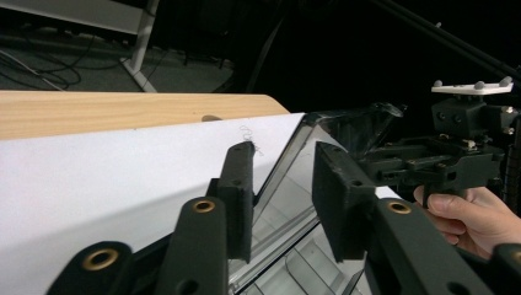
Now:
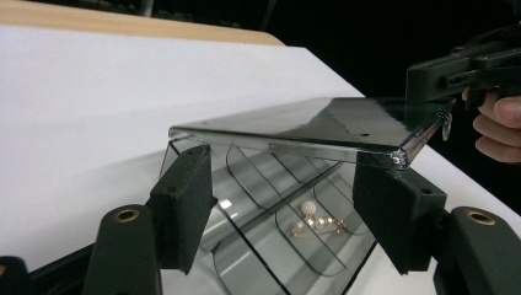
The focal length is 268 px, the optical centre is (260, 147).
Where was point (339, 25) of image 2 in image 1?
[330, 74]
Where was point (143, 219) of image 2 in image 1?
on the gripper
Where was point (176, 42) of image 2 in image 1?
[182, 128]
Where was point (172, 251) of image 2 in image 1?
on the gripper
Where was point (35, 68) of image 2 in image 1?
[35, 195]
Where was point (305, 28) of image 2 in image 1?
[297, 75]
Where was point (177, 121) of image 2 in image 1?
hidden
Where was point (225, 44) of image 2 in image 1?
[229, 122]
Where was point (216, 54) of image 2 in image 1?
[222, 138]
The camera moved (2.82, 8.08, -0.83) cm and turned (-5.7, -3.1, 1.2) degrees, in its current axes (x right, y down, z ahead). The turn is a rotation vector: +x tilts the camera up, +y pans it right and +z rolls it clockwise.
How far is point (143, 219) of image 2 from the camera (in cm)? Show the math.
Same point in image 1: it moves with the camera, so can't triangulate
Depth by eye ≈ 6.4 cm
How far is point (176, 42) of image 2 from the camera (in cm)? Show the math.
Same point in image 1: (182, 128)
Lens distortion: small
Corrected for the turn = (182, 128) rotated by (5.7, 3.1, -1.2) degrees = (196, 103)
Parallax in y = 103 − 42 = 61 px
Pixels from centre = 103 − 147 = -44 px
Depth = (focal length × move down − pixels from centre × move ahead) / parallax = (268 × 8.08 − (-44) × (-0.83)) / 61 = (2165.44 − 36.52) / 61 = 2128.92 / 61 = 34.9 cm
